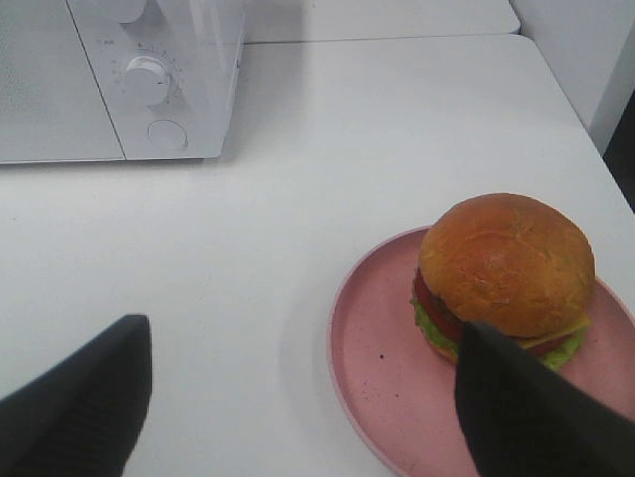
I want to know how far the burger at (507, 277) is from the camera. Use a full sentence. Measured from the camera, the burger at (507, 277) is 31.8 centimetres away.
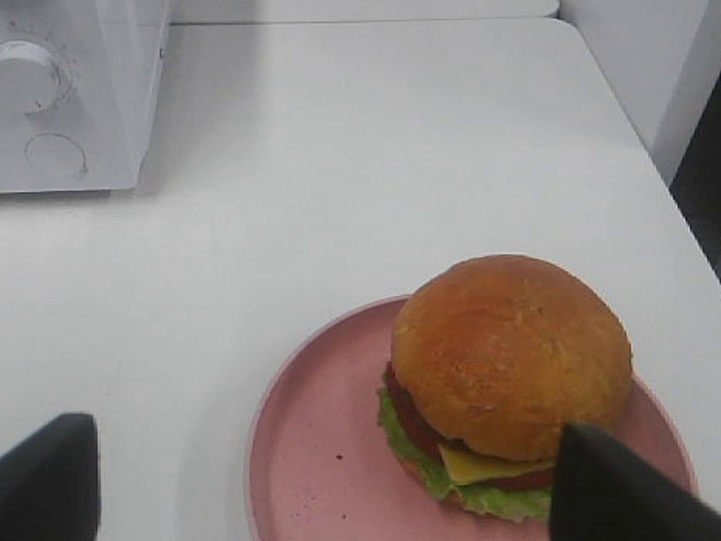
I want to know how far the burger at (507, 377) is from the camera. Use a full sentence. Measured from the camera, the burger at (507, 377) is 31.7 centimetres away.
